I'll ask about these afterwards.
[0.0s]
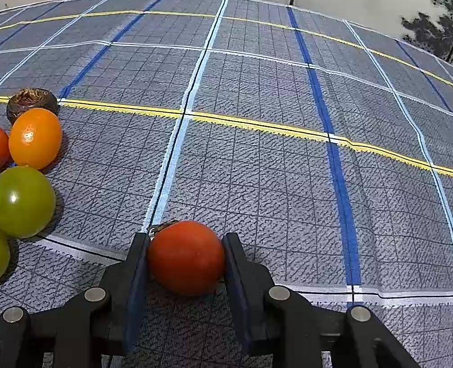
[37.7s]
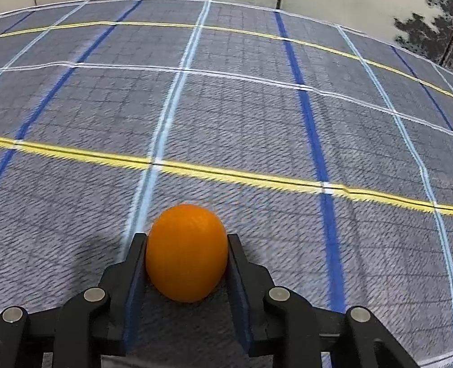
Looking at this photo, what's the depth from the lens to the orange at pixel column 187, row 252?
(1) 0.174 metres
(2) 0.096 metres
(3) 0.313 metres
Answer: (2) 0.096 metres
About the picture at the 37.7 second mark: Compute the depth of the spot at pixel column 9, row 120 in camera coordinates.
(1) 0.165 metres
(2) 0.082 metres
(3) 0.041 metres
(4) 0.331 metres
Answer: (1) 0.165 metres
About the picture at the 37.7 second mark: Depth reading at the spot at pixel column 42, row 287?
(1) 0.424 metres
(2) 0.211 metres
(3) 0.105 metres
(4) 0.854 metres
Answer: (3) 0.105 metres
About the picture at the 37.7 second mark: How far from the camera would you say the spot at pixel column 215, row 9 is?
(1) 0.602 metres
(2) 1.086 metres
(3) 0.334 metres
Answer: (3) 0.334 metres
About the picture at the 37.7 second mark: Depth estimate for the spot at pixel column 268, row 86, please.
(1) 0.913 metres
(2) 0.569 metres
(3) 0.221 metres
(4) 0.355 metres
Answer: (3) 0.221 metres
